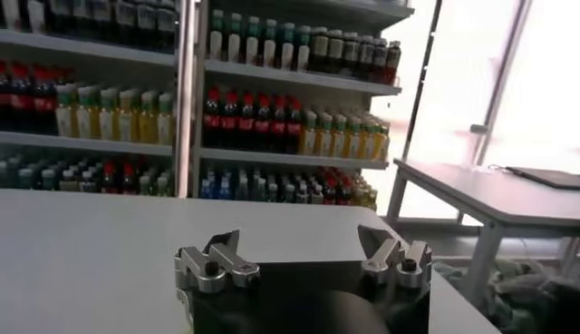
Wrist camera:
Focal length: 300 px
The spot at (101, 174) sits 1.25 meters from the camera.
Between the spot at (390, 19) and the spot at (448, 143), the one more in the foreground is the spot at (390, 19).
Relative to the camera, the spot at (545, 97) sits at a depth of 2.17 meters.
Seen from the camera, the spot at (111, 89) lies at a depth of 1.17 meters.
